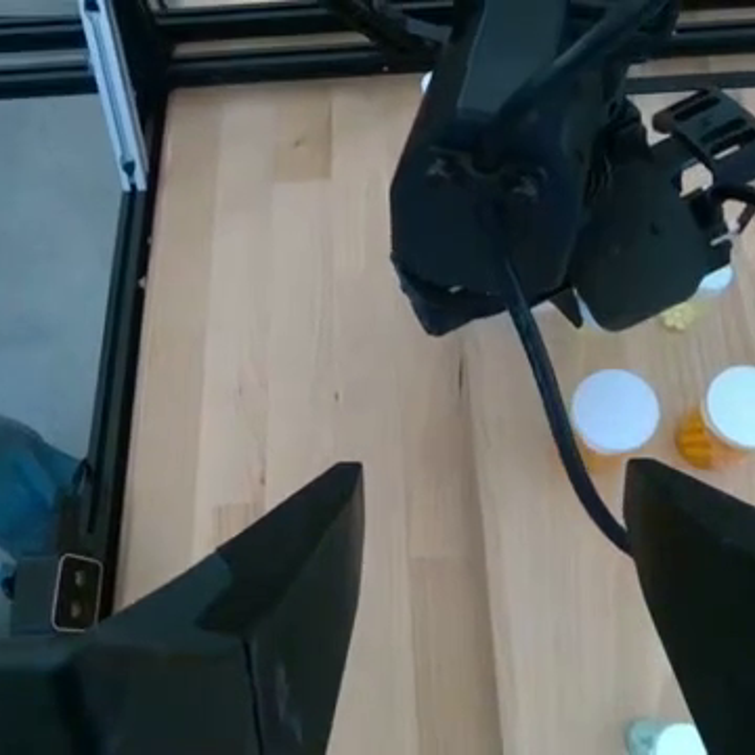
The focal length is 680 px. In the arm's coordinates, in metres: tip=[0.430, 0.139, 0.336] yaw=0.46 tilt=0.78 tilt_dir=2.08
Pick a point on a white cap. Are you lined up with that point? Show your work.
White cap: pixel (615, 405)
Going straight down, the gripper lands at: (481, 630)
Offset right in the image ≈ 0.073 m
Offset up in the image ≈ 0.104 m
Image right, in the arm's axes = (cos(yaw), sin(yaw)) = (cos(0.46), sin(0.46)) = (0.896, 0.444)
Image up, in the arm's axes = (-sin(yaw), cos(yaw)) = (-0.444, 0.896)
Move = offset right × image right + offset up × image up = 0.073 × (0.896, 0.444) + 0.104 × (-0.444, 0.896) = (0.019, 0.126) m
Goal = tip + move = (0.430, 0.139) + (0.019, 0.126) = (0.449, 0.265) m
Distance to move = √(0.019² + 0.126²) = 0.127 m
Lined up (within 0.02 m)? 0.127 ≥ 0.02, so no
